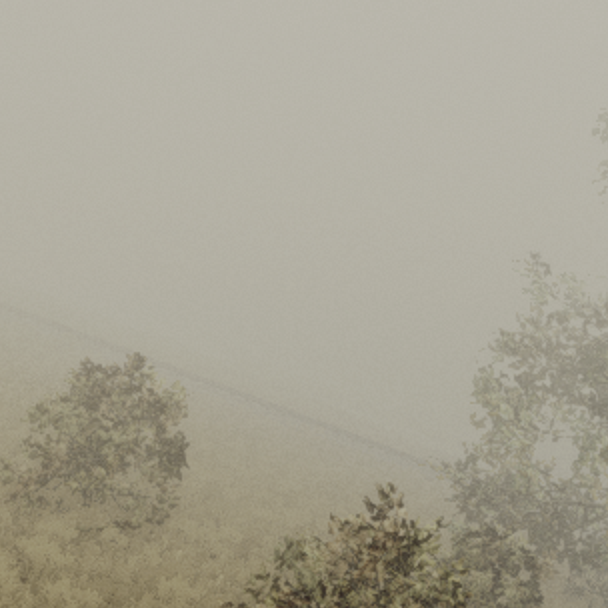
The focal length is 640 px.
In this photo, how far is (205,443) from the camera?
74.4 ft

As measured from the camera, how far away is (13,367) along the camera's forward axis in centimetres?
2391

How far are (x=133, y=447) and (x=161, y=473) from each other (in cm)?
110

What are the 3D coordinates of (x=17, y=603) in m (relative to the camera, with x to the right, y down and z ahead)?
(-3.72, 4.05, 9.37)

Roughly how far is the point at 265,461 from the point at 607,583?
1222 centimetres

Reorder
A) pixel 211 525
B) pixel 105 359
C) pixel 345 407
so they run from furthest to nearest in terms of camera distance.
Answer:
pixel 345 407 → pixel 105 359 → pixel 211 525

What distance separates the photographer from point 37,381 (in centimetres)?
2225

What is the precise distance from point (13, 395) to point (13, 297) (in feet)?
103

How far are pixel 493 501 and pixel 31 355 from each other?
1843 centimetres

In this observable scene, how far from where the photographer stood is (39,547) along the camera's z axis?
10188 millimetres

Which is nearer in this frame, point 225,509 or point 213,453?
point 225,509

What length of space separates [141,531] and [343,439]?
24824 millimetres

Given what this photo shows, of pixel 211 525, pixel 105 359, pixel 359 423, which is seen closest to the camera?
pixel 211 525

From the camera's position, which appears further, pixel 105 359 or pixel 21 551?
pixel 105 359

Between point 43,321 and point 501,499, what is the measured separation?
28621 mm

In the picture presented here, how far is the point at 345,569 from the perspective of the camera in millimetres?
8631

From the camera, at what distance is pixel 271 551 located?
571 inches

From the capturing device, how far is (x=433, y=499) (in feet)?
93.5

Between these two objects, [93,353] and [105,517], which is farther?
[93,353]
